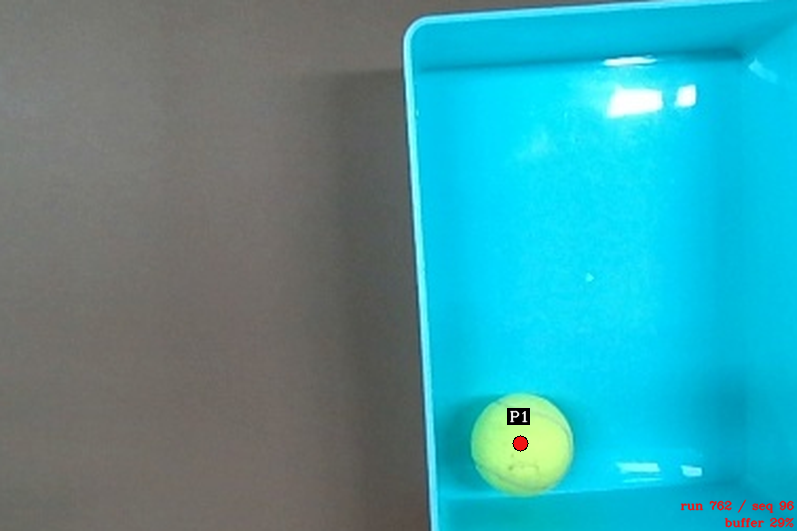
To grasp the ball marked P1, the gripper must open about 0.065 m.
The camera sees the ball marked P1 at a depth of 0.511 m.
